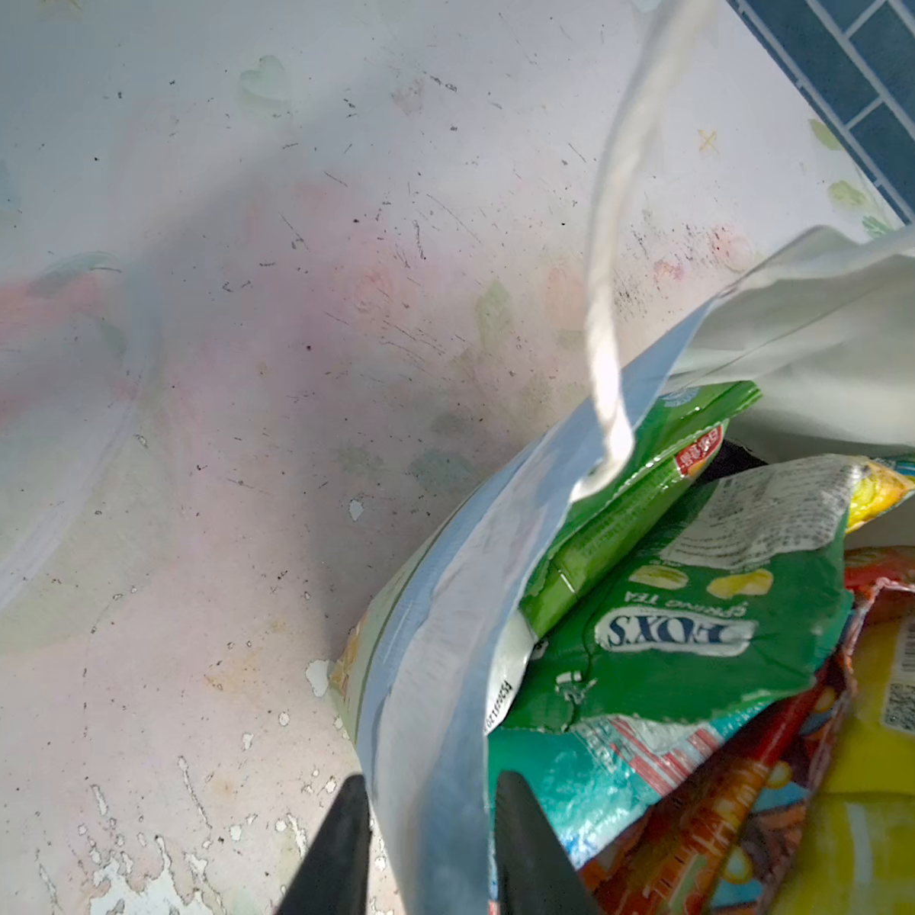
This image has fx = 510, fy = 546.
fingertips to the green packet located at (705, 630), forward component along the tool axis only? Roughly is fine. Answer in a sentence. Only counting the approach direction, the green packet located at (705, 630) is forward of the fingertip plane by 7 centimetres.
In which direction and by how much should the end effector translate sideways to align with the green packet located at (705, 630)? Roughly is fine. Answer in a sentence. Measured left/right from the fingertips, the green packet located at (705, 630) sits 9 centimetres right.
